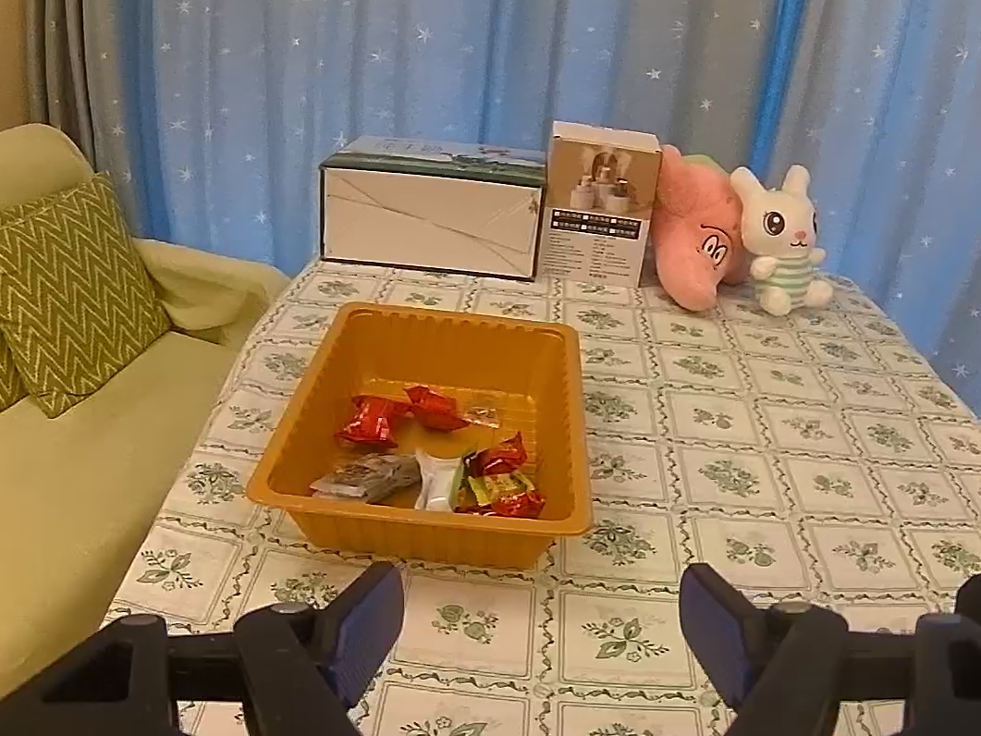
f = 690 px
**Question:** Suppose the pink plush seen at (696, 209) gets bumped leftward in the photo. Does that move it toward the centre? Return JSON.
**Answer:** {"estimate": "yes"}

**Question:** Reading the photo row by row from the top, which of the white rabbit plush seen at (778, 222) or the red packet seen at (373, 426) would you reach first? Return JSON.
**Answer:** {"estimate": "the white rabbit plush"}

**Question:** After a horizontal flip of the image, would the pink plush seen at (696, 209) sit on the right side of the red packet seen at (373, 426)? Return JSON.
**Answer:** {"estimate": "no"}

